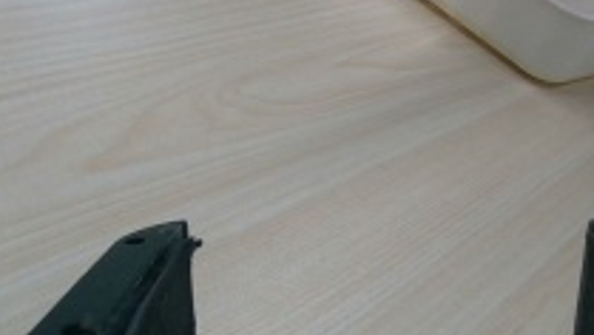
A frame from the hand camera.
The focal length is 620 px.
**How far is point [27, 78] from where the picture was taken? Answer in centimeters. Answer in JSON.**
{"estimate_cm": 26.0}

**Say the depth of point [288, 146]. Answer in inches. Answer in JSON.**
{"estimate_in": 10.5}

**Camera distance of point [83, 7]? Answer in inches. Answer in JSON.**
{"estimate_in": 12.4}

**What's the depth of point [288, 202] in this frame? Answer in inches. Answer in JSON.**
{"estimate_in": 9.4}

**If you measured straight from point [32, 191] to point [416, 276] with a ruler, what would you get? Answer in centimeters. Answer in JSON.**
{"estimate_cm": 13.7}

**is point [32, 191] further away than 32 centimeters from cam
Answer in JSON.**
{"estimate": false}

